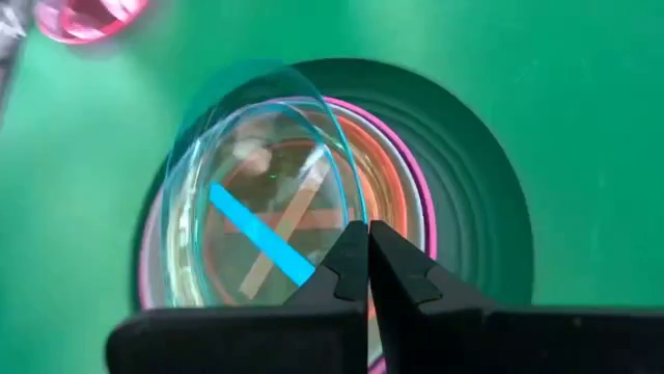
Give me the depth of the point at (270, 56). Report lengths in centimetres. 30.1
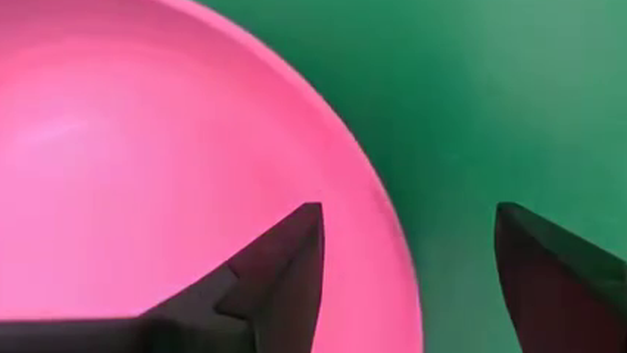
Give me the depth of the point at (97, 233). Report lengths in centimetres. 14.7
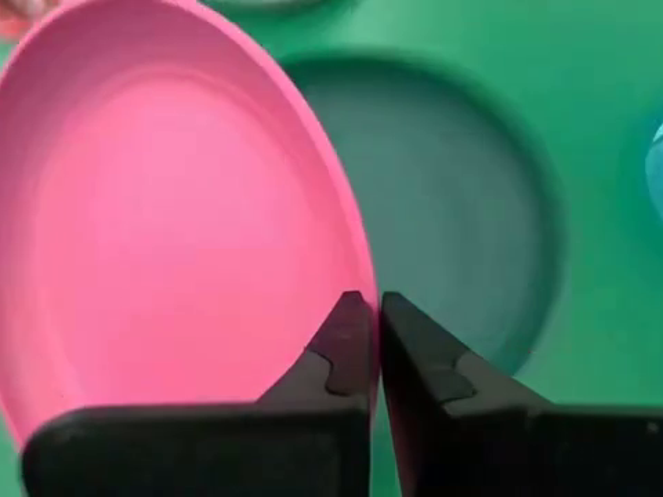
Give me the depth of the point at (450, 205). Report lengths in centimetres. 26.4
